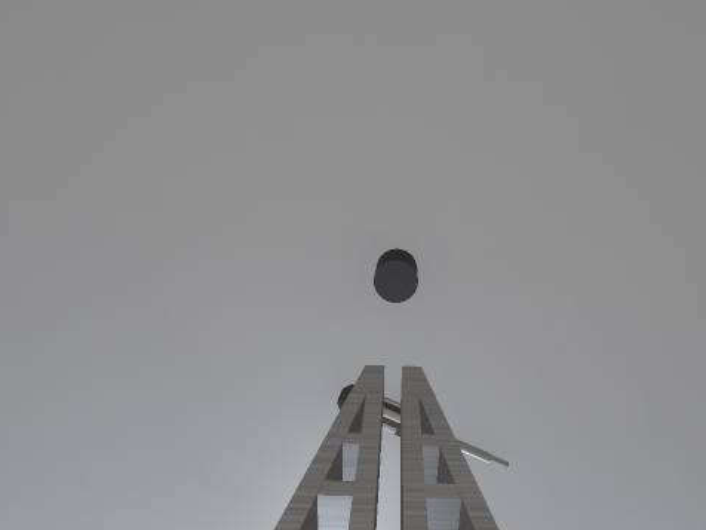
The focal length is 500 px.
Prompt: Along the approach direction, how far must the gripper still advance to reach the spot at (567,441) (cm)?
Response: 12.1 cm

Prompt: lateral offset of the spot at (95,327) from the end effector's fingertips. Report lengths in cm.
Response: Left 14.2 cm

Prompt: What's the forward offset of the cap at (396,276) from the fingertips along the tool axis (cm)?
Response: 10.1 cm

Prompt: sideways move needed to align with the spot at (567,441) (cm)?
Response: Right 8.7 cm

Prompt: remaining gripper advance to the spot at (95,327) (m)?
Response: 0.123 m

